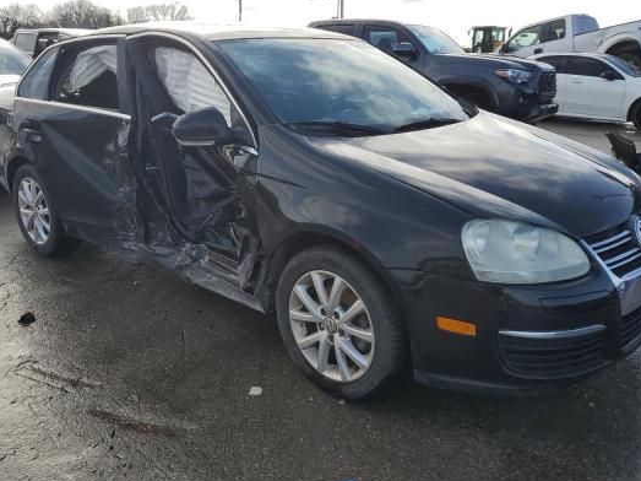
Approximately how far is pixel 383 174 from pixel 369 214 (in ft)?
0.61

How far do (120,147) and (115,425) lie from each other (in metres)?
1.65

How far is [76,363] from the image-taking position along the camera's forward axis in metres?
3.25

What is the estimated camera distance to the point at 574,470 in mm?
2358

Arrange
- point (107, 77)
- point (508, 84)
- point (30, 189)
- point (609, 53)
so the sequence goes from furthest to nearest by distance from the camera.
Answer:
point (609, 53) > point (508, 84) > point (30, 189) > point (107, 77)

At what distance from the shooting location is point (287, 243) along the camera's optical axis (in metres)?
2.85

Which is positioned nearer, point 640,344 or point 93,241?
point 640,344

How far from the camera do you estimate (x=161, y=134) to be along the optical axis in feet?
11.8

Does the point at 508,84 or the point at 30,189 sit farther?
the point at 508,84

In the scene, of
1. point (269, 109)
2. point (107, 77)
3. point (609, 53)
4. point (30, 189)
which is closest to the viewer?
point (269, 109)

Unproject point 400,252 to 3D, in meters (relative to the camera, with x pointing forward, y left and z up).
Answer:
(2.41, -0.31, -0.04)

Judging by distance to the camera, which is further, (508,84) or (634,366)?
(508,84)

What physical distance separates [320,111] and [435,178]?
858 millimetres

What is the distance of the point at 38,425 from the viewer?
2732 mm

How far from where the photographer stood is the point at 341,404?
2.81m

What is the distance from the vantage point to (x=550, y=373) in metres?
2.35

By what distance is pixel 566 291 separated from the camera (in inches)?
89.9

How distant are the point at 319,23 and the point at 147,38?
264 inches

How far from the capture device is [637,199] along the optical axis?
285 cm

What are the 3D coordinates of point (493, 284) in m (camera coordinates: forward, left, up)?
(2.27, -0.64, -0.16)

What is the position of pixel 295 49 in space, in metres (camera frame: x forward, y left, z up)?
(3.53, 0.14, 1.09)

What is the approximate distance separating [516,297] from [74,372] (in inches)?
86.9

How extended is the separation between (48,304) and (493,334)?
9.40 ft
